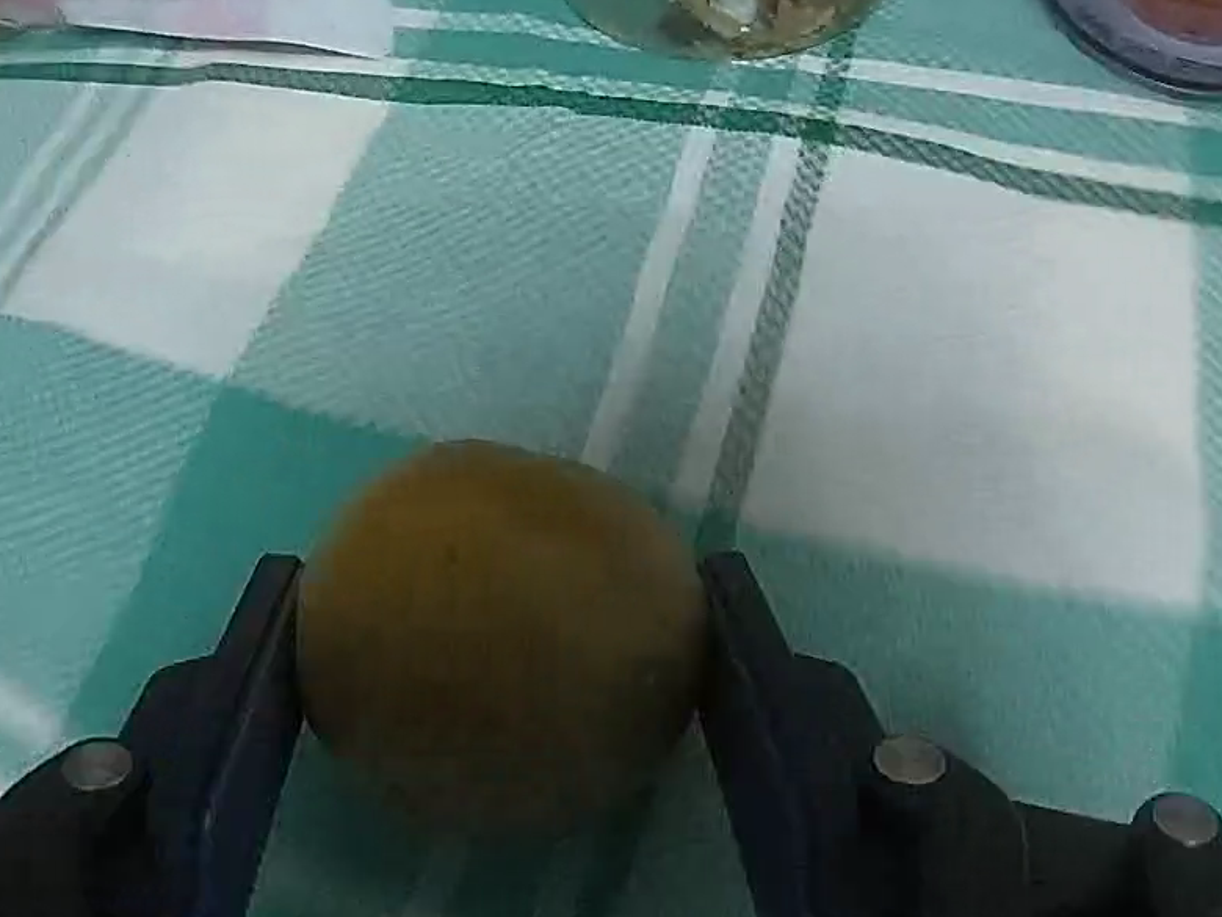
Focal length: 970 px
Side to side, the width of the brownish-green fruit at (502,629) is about 0.047 m.
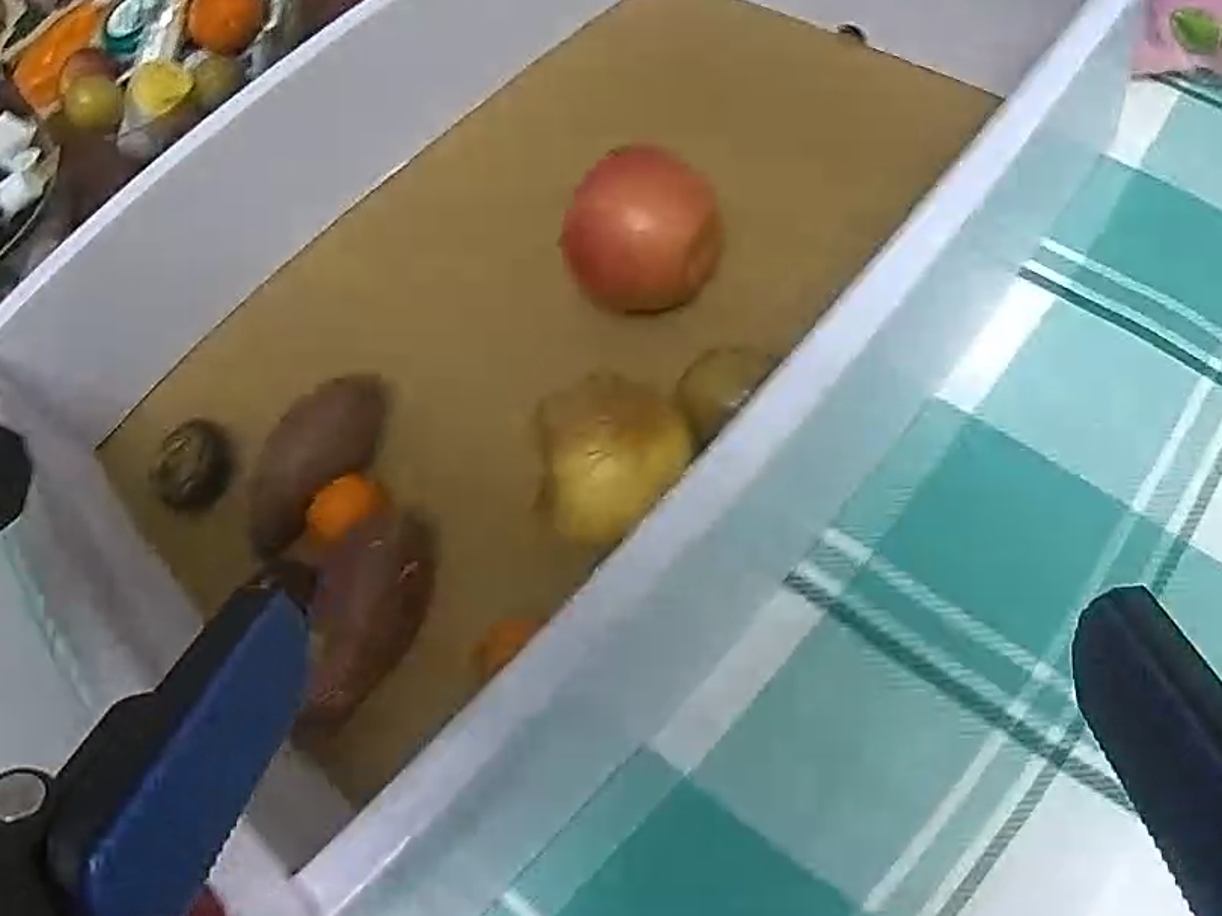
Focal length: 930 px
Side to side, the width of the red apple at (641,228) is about 0.065 m.
